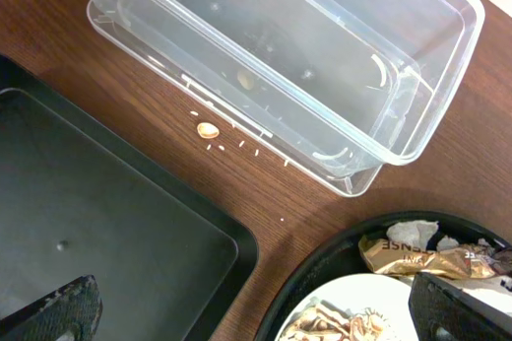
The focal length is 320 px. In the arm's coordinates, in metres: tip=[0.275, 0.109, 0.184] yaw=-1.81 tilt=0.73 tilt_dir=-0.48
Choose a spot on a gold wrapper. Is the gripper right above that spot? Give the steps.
Gold wrapper: at (391, 257)
Where the gripper would land: (210, 269)
Gap right in the image: about 0.151 m
Gap up in the image: about 0.012 m
Image right, in the arm's axes = (cos(yaw), sin(yaw)) = (cos(-1.81), sin(-1.81)) = (-0.237, -0.972)
Image up, in the arm's axes = (-sin(yaw), cos(yaw)) = (0.972, -0.237)
Move = gap right * image right + gap up * image up = 0.151 * (-0.237, -0.972) + 0.012 * (0.972, -0.237) = (-0.024, -0.150) m
Goal = tip + move = (0.275, 0.109) + (-0.024, -0.150) = (0.251, -0.041) m
Length of the move = sqrt((-0.024)^2 + (-0.150)^2) = 0.152 m
Lined up (within 0.02 m)? 0.152 >= 0.02, so no
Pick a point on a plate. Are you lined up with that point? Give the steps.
Plate: at (358, 294)
Where the gripper would land: (210, 269)
Gap right in the image: about 0.130 m
Gap up in the image: about -0.020 m
Image right, in the arm's axes = (cos(yaw), sin(yaw)) = (cos(-1.81), sin(-1.81)) = (-0.237, -0.972)
Image up, in the arm's axes = (-sin(yaw), cos(yaw)) = (0.972, -0.237)
Move = gap right * image right + gap up * image up = 0.130 * (-0.237, -0.972) + (-0.020) * (0.972, -0.237) = (-0.050, -0.122) m
Goal = tip + move = (0.275, 0.109) + (-0.050, -0.122) = (0.225, -0.013) m
Length of the move = sqrt((-0.050)^2 + (-0.122)^2) = 0.132 m
Lined up (within 0.02 m)? 0.132 >= 0.02, so no
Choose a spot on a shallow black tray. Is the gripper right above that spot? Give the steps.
Shallow black tray: at (334, 261)
Where the gripper would land: (210, 269)
Gap right in the image: about 0.116 m
Gap up in the image: about 0.008 m
Image right, in the arm's axes = (cos(yaw), sin(yaw)) = (cos(-1.81), sin(-1.81)) = (-0.237, -0.972)
Image up, in the arm's axes = (-sin(yaw), cos(yaw)) = (0.972, -0.237)
Move = gap right * image right + gap up * image up = 0.116 * (-0.237, -0.972) + 0.008 * (0.972, -0.237) = (-0.020, -0.115) m
Goal = tip + move = (0.275, 0.109) + (-0.020, -0.115) = (0.255, -0.006) m
Length of the move = sqrt((-0.020)^2 + (-0.115)^2) = 0.117 m
Lined up (within 0.02 m)? 0.117 >= 0.02, so no
